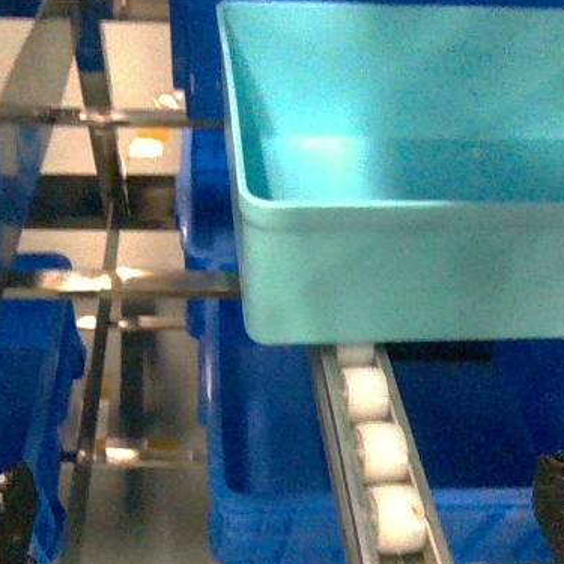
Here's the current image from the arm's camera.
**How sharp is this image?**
Somewhat blurry and grainy.

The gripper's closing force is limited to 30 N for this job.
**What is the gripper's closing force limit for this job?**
The closing force limit is 30 N.

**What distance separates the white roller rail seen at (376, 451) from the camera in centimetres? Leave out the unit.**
29.4

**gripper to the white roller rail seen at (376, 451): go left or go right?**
right

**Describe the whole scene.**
A pale green, open-topped plastic bin sits above larger blue plastic containers. A metal rail with white rollers runs below the bin, and metal bars form a frame on the left. Dark gripper parts show at the lower corners.

